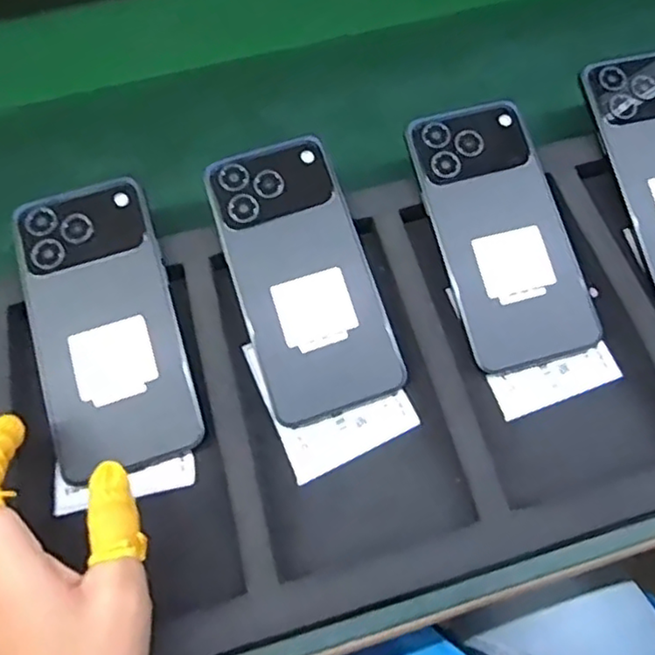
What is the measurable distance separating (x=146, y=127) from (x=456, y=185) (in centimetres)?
23.0

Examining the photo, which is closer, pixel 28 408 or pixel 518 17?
pixel 28 408

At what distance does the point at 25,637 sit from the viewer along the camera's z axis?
0.266 meters

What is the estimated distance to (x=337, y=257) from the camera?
1.198 feet

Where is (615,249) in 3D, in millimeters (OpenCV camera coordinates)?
(171, -47, 363)

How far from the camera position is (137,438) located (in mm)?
352

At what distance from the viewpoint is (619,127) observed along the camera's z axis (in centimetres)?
37.4

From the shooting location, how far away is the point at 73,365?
1.166 ft

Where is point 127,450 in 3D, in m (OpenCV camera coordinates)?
(-0.106, 0.063, 0.351)

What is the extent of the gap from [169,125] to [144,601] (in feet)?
1.025

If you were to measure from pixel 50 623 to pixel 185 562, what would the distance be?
7.7 cm

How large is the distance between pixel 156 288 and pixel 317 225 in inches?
3.88

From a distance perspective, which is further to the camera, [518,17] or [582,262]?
[518,17]

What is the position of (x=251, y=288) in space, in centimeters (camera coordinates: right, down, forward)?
(-4.3, -2.4, 36.2)

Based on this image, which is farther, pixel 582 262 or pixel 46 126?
pixel 46 126

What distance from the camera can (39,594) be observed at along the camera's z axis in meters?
0.270

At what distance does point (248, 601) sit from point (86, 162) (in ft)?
0.980

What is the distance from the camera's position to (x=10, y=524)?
0.284 metres

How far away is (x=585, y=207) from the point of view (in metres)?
0.371

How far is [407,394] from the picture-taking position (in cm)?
36.0

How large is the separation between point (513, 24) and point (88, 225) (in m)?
0.345
